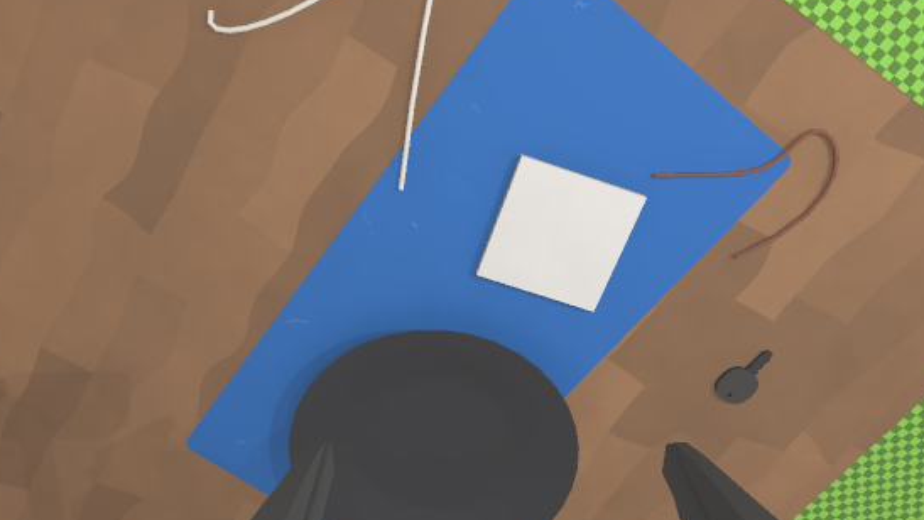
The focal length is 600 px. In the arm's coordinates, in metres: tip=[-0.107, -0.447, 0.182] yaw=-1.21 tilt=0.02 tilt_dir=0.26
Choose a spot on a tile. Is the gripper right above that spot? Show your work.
Tile: at (559, 233)
Spot straight below the gripper: (464, 179)
Gap right in the image ≈ 0.063 m
Gap up in the image ≈ -0.037 m
Image right, in the arm's axes = (cos(yaw), sin(yaw)) = (cos(-1.21), sin(-1.21)) = (0.353, -0.936)
Image up, in the arm's axes = (-sin(yaw), cos(yaw)) = (0.936, 0.353)
Move = gap right · image right + gap up · image up = 0.063 · (0.353, -0.936) + (-0.037) · (0.936, 0.353) = (-0.012, -0.072) m
Goal = tip + move = (-0.107, -0.447) + (-0.012, -0.072) = (-0.119, -0.519) m
Length of the move = √((-0.012)² + (-0.072)²) = 0.073 m
Lined up (within 0.02 m)? 0.073 ≥ 0.02, so no
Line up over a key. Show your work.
Key: at (740, 380)
Spot straight below the gripper: (464, 179)
Gap right in the image ≈ 0.201 m
Gap up in the image ≈ -0.151 m
Image right, in the arm's axes = (cos(yaw), sin(yaw)) = (cos(-1.21), sin(-1.21)) = (0.353, -0.936)
Image up, in the arm's axes = (-sin(yaw), cos(yaw)) = (0.936, 0.353)
Move = gap right · image right + gap up · image up = 0.201 · (0.353, -0.936) + (-0.151) · (0.936, 0.353) = (-0.070, -0.241) m
Goal = tip + move = (-0.107, -0.447) + (-0.070, -0.241) = (-0.177, -0.688) m
Length of the move = √((-0.070)² + (-0.241)²) = 0.251 m
Lined up to begin with (within 0.02 m)? 0.251 ≥ 0.02, so no
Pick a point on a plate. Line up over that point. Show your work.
Plate: at (438, 446)
Spot straight below the gripper: (464, 179)
Gap right in the image ≈ -0.019 m
Gap up in the image ≈ -0.207 m
Image right, in the arm's axes = (cos(yaw), sin(yaw)) = (cos(-1.21), sin(-1.21)) = (0.353, -0.936)
Image up, in the arm's axes = (-sin(yaw), cos(yaw)) = (0.936, 0.353)
Move = gap right · image right + gap up · image up = -0.019 · (0.353, -0.936) + (-0.207) · (0.936, 0.353) = (-0.200, -0.055) m
Goal = tip + move = (-0.107, -0.447) + (-0.200, -0.055) = (-0.307, -0.502) m
Length of the move = √((-0.200)² + (-0.055)²) = 0.207 m
Lined up to begin with (within 0.02 m)? 0.207 ≥ 0.02, so no
